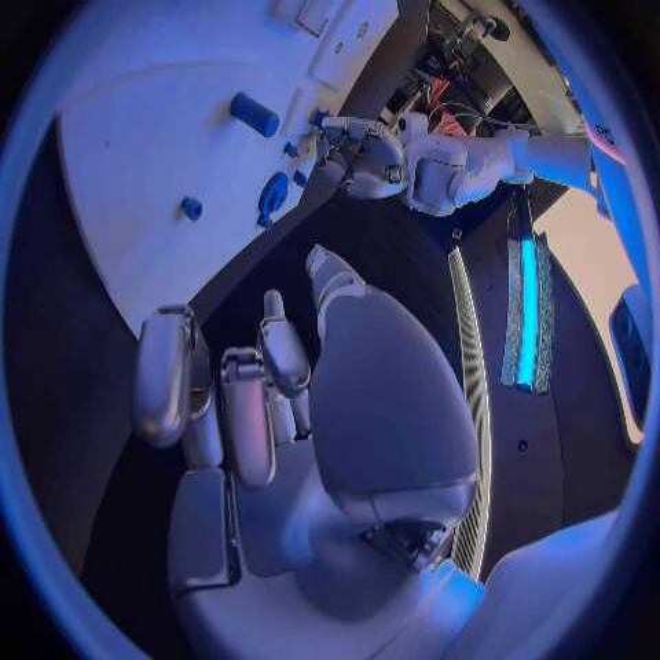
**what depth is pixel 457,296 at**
roughly 1.78 m

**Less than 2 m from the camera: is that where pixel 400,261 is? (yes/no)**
yes

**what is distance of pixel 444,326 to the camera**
roughly 1.45 m

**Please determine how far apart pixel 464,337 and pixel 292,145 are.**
roughly 1.87 m

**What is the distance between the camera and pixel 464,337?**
roughly 1.47 m

